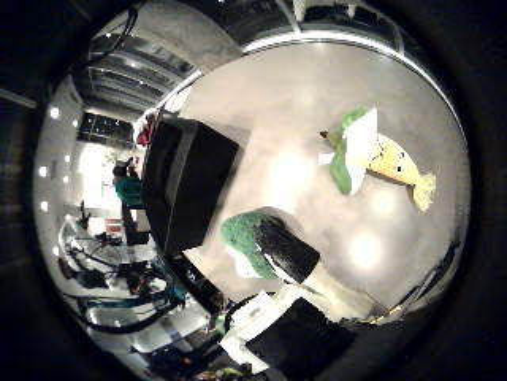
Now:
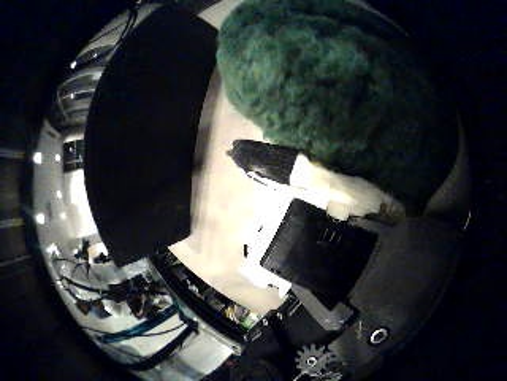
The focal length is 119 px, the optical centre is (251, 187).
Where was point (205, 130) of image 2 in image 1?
[221, 203]
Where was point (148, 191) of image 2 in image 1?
[193, 225]
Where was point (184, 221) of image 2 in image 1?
[202, 237]
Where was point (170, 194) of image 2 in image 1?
[200, 226]
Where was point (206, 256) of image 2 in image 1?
[209, 256]
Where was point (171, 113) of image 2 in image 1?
[208, 196]
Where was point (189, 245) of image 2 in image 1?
[199, 249]
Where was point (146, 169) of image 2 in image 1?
[194, 217]
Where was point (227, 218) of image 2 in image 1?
[223, 242]
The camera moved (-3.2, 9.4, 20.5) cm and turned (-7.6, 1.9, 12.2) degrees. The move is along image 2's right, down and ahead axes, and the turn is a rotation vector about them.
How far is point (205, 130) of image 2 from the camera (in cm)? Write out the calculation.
Match in image 1: (221, 203)
Lens distortion: too large to triangulate
Depth ≈ 14.3 cm
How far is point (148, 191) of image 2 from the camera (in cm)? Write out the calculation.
Match in image 1: (193, 225)
Lens distortion: too large to triangulate
Depth ≈ 11.2 cm
